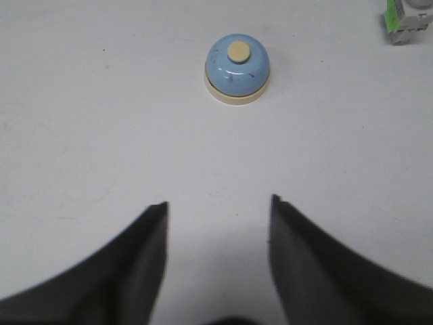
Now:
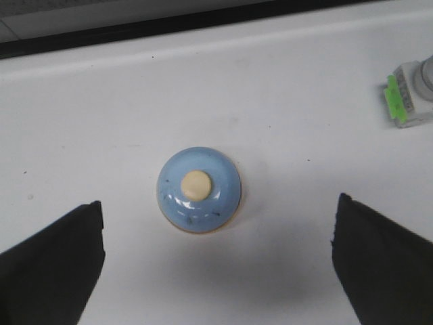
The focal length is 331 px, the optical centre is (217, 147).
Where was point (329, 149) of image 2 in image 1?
[338, 55]
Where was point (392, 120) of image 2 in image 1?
[389, 36]
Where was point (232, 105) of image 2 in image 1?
[265, 18]
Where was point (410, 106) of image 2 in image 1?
[402, 13]
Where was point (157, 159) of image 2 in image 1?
[204, 50]
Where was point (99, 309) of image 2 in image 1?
[153, 146]
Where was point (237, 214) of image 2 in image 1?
[264, 94]
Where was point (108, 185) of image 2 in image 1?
[166, 64]
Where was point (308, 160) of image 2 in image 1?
[322, 61]
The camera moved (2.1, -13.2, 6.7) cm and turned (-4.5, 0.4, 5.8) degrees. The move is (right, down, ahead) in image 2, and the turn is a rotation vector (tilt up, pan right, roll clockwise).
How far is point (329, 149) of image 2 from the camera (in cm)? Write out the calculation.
In image 1: (338, 55)
Lens distortion: small
Without the rotation = (338, 55) rotated by (4.5, -0.4, -5.8) degrees = (327, 15)
Disparity in y = 15 - 149 = -134 px
Pixels from centre = 15 - 147 = -132 px
Depth = (focal length × move down - pixels from centre × move ahead) / disparity = (331 × (-13.2) - (-132) × 6.7) / (-134) = (-4369.2 - (-884.4)) / (-134) = -3484.8 / (-134) = 26.0 cm
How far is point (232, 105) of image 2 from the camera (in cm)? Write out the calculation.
In image 1: (265, 18)
Lens distortion: small
Without the rotation = (265, 18) rotated by (4.5, -0.4, -5.8) degrees = (249, -17)
Disparity in y = -17 - 105 = -122 px
Pixels from centre = -17 - 147 = -164 px
Depth = (focal length × move down - pixels from centre × move ahead) / disparity = (331 × (-13.2) - (-164) × 6.7) / (-122) = (-4369.2 - (-1098.8)) / (-122) = -3270.4 / (-122) = 26.8 cm
